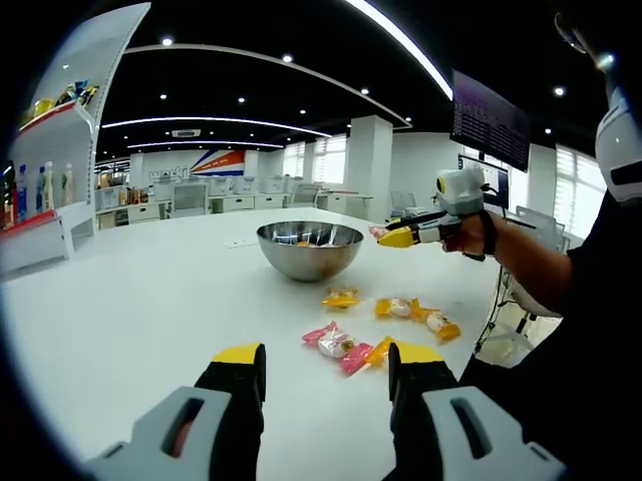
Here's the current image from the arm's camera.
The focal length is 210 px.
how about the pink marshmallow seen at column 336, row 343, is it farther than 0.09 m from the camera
Yep.
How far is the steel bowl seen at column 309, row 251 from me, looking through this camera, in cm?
30.6 cm.
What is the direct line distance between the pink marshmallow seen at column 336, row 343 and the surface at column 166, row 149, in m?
8.230 m.
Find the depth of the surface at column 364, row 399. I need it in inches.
6.2 in.
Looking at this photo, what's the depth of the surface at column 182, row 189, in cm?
179.9 cm.
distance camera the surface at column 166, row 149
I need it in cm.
519.6 cm.
